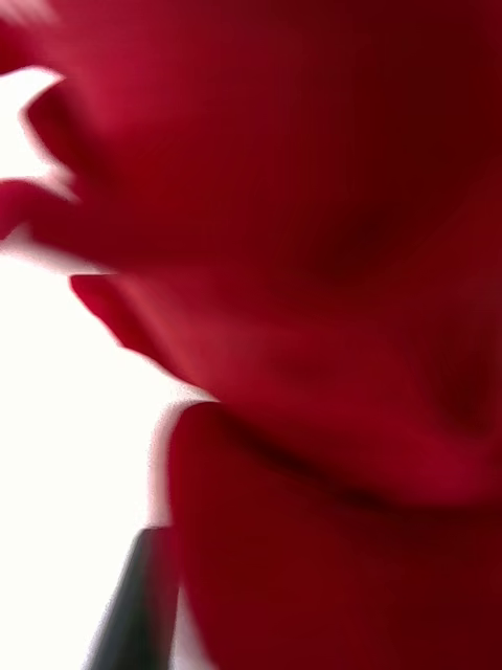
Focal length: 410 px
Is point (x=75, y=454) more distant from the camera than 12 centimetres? Nope
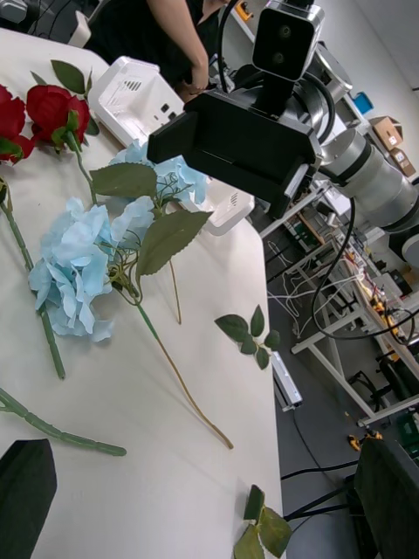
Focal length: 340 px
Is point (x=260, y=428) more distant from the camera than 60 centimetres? Nope
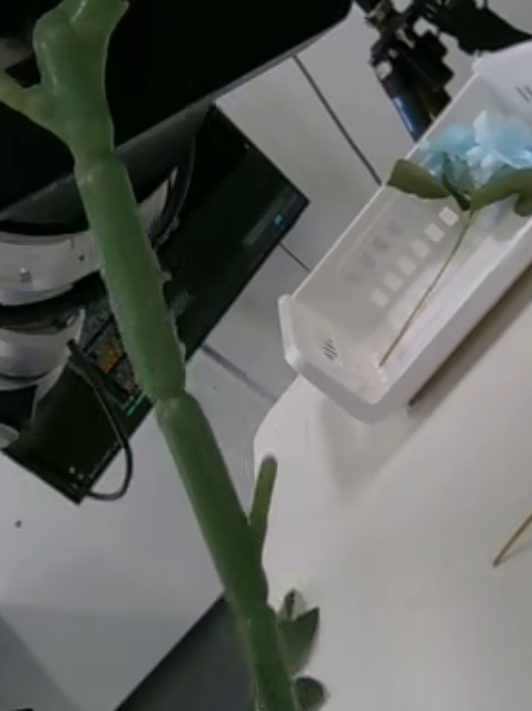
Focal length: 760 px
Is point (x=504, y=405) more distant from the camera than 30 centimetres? Yep
